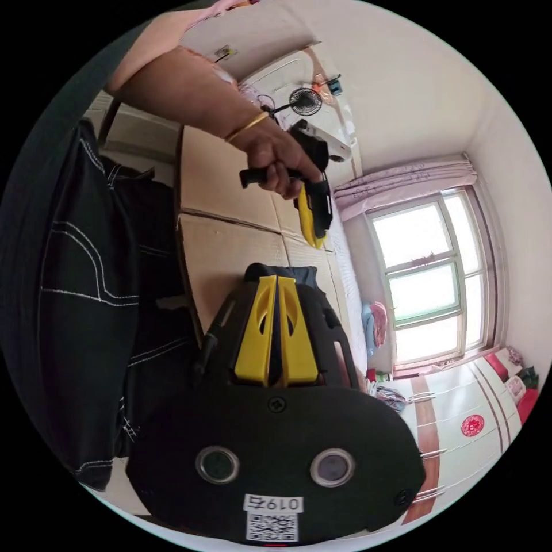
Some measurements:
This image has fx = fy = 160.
Which of the spot at (353, 192) and the spot at (339, 169) is at the front, depth-wise?
=> the spot at (339, 169)
Camera-to-spot at (366, 295) range? Give it in feet. A rough figure will do.
=> 10 ft
What's the distance from my viewpoint to the spot at (367, 242)? Give it in feet. A rough figure will do.
=> 10 ft
